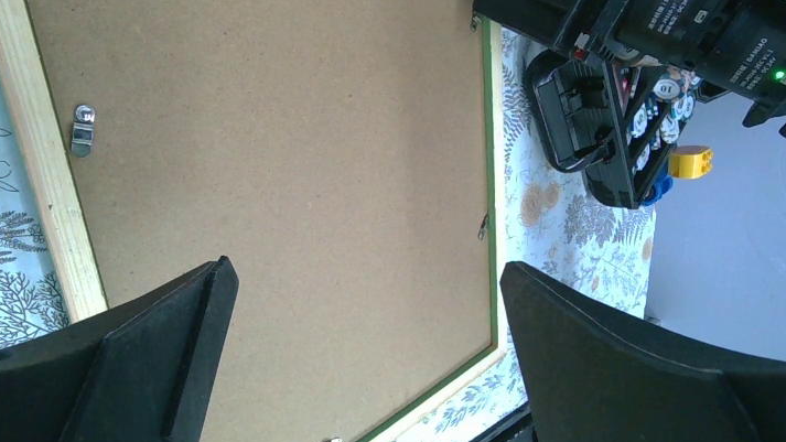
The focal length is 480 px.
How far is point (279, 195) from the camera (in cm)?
28.4
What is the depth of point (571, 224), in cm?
56.0
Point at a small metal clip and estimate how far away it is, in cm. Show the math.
Position in the image: (84, 116)
Opposite edges: (81, 157), (84, 105)
Apparent size = sqrt((84 - 81)^2 + (157 - 105)^2) = 52 px
True size ≈ 2.3 cm
Distance = focal length * true size / apparent size = 480 * 2.3 / 52 = 21.2 cm
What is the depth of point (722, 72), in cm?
28.4
